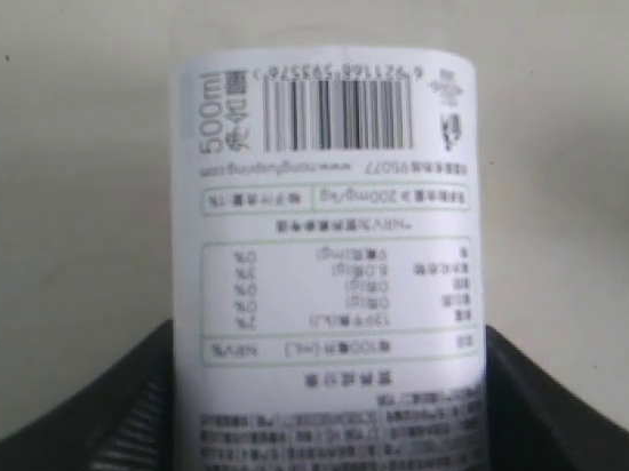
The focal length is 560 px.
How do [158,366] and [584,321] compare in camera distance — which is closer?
[158,366]

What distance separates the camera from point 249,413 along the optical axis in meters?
0.097

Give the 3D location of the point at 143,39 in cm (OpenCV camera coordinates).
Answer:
(-4.8, -5.5, 15.9)

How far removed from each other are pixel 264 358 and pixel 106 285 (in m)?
0.076

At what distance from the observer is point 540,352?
157 mm

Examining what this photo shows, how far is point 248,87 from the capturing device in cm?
9.8

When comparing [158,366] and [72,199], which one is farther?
[72,199]

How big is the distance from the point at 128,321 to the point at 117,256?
1.8 centimetres

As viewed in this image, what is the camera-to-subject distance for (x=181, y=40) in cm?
16.0

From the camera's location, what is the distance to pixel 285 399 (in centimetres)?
9.6

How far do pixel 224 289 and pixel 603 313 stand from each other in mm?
114

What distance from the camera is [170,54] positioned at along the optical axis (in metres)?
0.159

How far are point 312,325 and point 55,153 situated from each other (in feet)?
0.331

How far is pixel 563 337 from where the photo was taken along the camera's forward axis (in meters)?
0.157

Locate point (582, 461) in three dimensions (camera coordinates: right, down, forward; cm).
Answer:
(3.3, 2.8, 7.1)

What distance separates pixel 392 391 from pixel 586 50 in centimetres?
12.4

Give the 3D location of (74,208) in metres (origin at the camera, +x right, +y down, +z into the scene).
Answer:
(-0.065, -0.007, 0.156)

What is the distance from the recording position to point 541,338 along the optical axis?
6.19 inches

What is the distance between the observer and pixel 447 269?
9.9 cm

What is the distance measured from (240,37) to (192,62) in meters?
0.062

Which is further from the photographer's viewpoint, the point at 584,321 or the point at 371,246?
the point at 584,321
